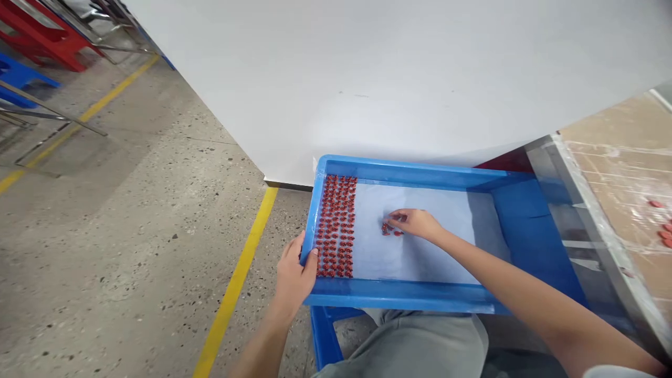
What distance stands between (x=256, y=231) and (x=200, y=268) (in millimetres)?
395

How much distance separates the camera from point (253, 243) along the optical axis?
0.933 m

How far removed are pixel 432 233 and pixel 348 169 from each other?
30.3 centimetres

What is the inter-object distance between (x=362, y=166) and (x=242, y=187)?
2.848ft

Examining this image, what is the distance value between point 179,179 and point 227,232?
0.595 m

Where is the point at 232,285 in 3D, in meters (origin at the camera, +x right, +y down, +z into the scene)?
(-0.520, 0.649, 0.868)

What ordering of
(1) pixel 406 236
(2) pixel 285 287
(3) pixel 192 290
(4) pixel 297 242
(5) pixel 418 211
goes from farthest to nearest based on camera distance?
(3) pixel 192 290 → (1) pixel 406 236 → (5) pixel 418 211 → (4) pixel 297 242 → (2) pixel 285 287

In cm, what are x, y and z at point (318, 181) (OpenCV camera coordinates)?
(-3.1, -3.8, 39.4)

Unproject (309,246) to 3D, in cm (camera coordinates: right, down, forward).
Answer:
(-4.6, 14.6, 33.8)

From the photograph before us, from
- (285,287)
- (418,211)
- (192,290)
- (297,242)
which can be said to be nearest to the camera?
(285,287)

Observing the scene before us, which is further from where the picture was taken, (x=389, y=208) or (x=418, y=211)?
(x=389, y=208)

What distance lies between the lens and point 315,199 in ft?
1.260

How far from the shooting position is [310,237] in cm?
34.2

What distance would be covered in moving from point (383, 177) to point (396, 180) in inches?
2.03

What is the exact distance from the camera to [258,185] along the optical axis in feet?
3.441

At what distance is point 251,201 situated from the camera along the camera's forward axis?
1.014 metres

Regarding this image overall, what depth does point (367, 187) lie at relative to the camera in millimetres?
518

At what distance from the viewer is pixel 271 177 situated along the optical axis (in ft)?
3.027

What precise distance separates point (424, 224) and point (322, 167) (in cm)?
29.4

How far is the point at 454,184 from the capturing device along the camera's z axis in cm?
55.9

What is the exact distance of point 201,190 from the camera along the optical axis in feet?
3.430

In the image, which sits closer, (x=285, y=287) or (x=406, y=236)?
(x=285, y=287)

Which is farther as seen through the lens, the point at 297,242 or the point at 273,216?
the point at 273,216
